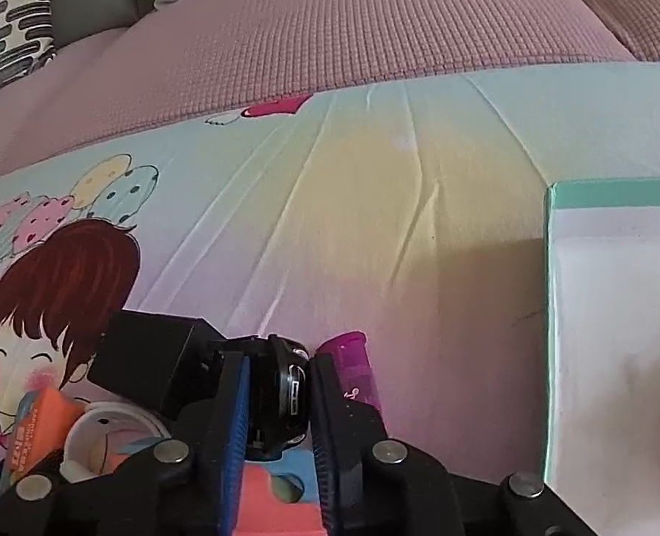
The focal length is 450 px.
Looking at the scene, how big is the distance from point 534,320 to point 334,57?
0.28m

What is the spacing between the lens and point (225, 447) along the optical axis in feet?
0.27

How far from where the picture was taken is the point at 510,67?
0.29 metres

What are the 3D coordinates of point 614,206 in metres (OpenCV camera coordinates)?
(0.113, -0.023, 0.152)

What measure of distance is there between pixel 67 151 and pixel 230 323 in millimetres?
344

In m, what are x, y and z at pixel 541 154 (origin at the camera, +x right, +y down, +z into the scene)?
(0.107, -0.055, 0.204)

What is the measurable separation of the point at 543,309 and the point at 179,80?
40.6 cm

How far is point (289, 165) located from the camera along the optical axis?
0.25 m

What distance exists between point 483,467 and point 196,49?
0.48 meters

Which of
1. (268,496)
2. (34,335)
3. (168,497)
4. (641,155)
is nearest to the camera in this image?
(168,497)

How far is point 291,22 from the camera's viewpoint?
410 millimetres

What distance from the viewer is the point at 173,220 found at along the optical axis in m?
0.25

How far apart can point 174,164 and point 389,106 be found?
0.488 ft

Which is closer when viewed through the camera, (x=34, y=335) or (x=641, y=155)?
(x=641, y=155)

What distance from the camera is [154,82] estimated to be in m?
0.44

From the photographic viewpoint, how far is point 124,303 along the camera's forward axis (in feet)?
0.72

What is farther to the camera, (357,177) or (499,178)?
(357,177)

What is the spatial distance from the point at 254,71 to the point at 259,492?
1.152ft

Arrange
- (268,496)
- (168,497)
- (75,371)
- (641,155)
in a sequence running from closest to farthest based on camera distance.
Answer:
1. (168,497)
2. (268,496)
3. (641,155)
4. (75,371)

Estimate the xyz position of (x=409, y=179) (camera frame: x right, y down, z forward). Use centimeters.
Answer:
(4.0, -4.3, 21.8)

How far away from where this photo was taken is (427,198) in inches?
8.19

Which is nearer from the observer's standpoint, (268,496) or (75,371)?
(268,496)

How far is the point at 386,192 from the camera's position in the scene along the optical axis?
0.22 m
